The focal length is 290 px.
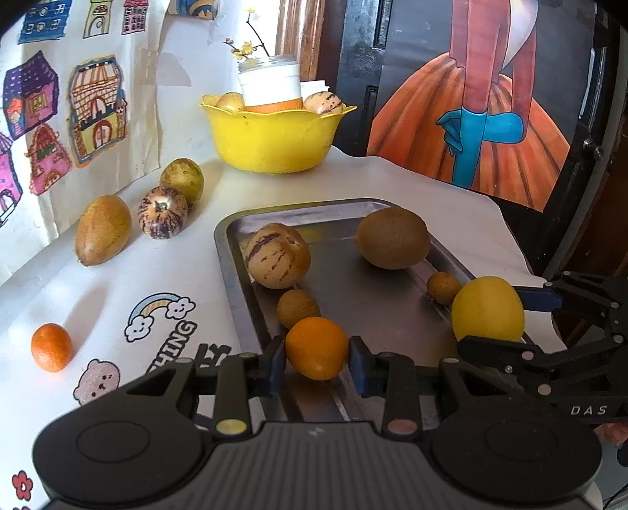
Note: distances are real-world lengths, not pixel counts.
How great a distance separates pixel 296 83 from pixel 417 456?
0.396 metres

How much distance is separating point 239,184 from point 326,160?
0.539 feet

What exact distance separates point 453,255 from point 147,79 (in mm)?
387

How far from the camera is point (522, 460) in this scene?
0.041 m

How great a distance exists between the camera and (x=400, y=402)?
70 millimetres

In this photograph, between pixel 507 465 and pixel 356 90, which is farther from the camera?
pixel 356 90

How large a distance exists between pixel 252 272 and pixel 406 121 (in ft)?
2.052

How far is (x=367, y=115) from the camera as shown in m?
0.635

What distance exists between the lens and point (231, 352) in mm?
174

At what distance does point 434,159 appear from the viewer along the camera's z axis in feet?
2.221

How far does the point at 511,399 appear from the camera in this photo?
60mm

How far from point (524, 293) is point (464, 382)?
14.3 centimetres

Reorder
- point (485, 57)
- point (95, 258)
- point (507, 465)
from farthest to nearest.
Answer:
point (485, 57) > point (95, 258) > point (507, 465)

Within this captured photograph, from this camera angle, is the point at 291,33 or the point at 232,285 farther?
the point at 291,33

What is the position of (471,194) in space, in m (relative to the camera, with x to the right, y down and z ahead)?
(0.269, -0.137, 0.443)

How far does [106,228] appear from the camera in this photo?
0.657 ft

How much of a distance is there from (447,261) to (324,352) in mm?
176

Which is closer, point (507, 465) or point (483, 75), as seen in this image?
point (507, 465)

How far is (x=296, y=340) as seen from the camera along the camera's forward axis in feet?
0.462

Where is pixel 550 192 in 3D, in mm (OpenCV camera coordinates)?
(714, -249, 652)

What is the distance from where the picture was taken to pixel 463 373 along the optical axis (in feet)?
0.282

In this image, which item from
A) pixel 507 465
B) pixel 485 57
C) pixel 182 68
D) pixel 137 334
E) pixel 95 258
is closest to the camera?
pixel 507 465

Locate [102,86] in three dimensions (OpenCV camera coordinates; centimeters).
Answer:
(-20.7, -18.1, 17.9)
